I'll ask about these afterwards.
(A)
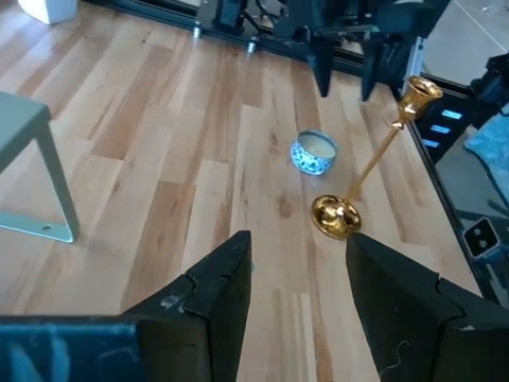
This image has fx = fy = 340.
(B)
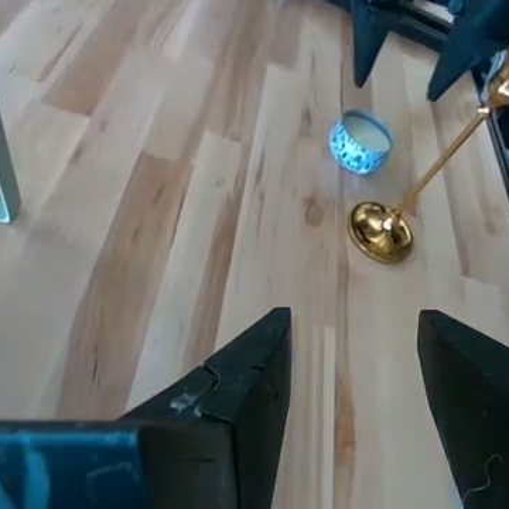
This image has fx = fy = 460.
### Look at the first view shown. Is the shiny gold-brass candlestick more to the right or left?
right

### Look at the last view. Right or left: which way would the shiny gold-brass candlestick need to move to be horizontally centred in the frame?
left

